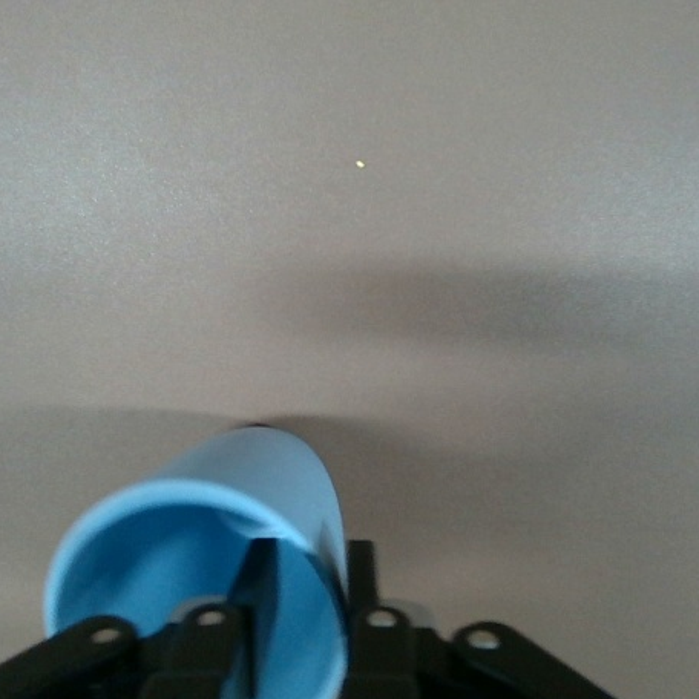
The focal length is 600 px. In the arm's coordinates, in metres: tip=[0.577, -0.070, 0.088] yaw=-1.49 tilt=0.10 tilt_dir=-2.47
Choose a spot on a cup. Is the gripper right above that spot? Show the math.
Cup: pixel (213, 574)
Going straight down, the gripper lands at: (312, 485)
Gap right in the image ≈ -0.038 m
Gap up in the image ≈ -0.024 m
Image right, in the arm's axes = (cos(yaw), sin(yaw)) = (cos(-1.49), sin(-1.49)) = (0.081, -0.997)
Image up, in the arm's axes = (-sin(yaw), cos(yaw)) = (0.997, 0.081)
Move = gap right × image right + gap up × image up = -0.038 × (0.081, -0.997) + (-0.024) × (0.997, 0.081) = (-0.027, 0.036) m
New position = tip + move = (0.577, -0.070) + (-0.027, 0.036) = (0.550, -0.034) m
Length of the move = √((-0.027)² + 0.036²) = 0.045 m
Lined up (within 0.02 m)? 0.045 ≥ 0.02, so no
